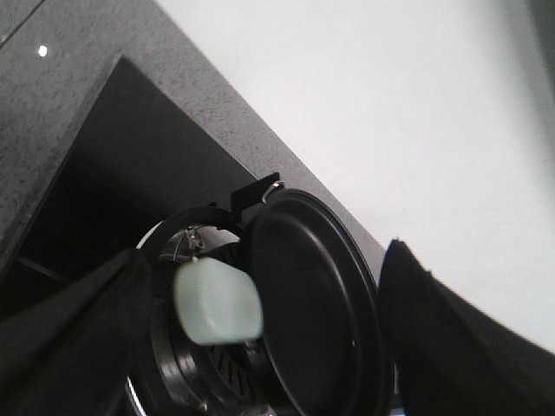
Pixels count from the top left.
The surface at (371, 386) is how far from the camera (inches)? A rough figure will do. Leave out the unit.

11

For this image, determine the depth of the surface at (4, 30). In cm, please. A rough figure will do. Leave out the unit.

26

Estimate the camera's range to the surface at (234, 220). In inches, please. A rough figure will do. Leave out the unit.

14

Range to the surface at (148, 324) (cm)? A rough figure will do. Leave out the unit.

11

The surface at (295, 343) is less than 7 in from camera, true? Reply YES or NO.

NO

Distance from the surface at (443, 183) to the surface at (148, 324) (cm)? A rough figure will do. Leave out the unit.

53

